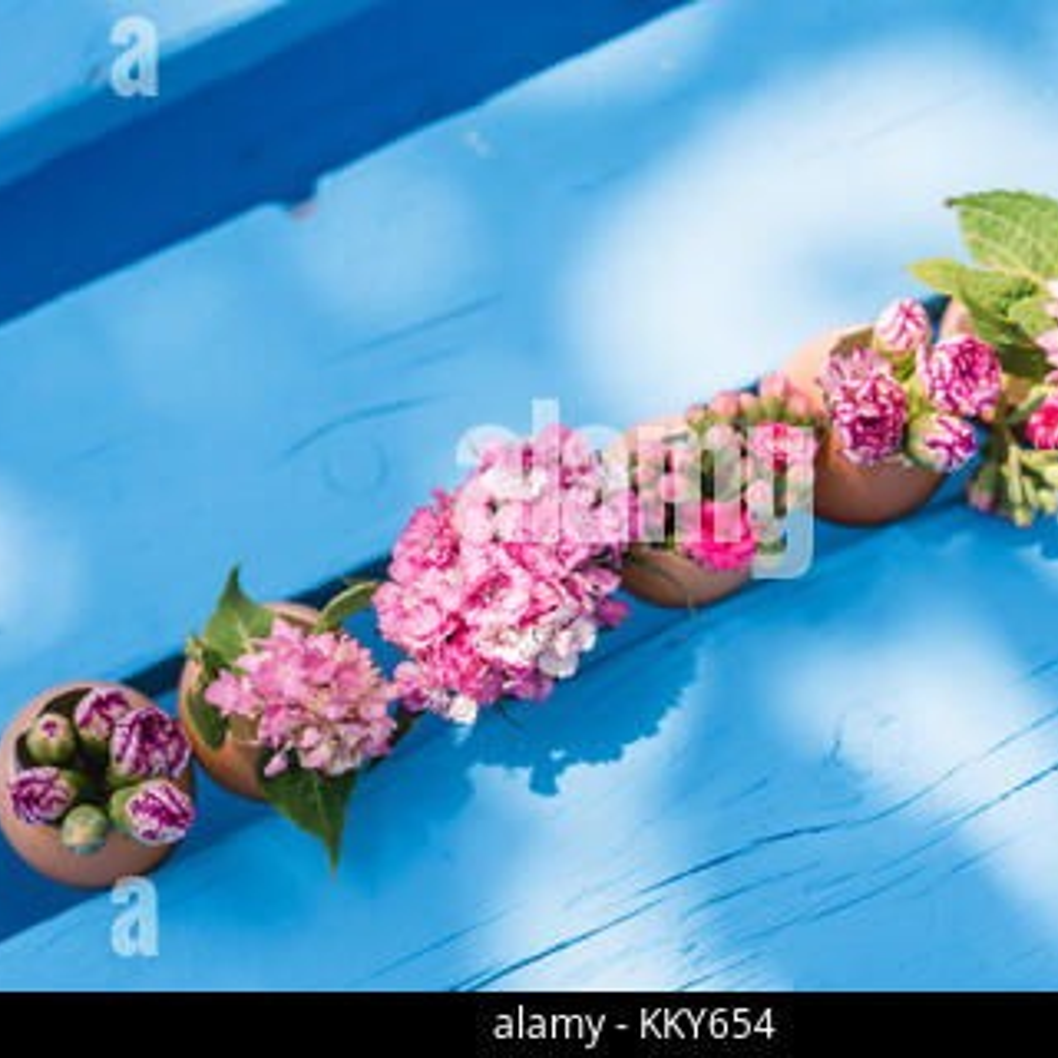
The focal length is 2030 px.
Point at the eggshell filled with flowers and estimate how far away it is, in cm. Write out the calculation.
Location: (47, 831)
Endpoints: (24, 705), (110, 884)
Apparent size = sqrt((110 - 24)^2 + (884 - 705)^2) = 199 px
Real size: about 4.3 cm
Distance = focal length * real size / apparent size = 2030 * 4.3 / 199 = 43.9 cm
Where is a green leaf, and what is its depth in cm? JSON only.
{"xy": [1023, 236], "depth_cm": 45.3}
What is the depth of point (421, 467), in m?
0.487
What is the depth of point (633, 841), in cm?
46.1
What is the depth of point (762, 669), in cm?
46.9
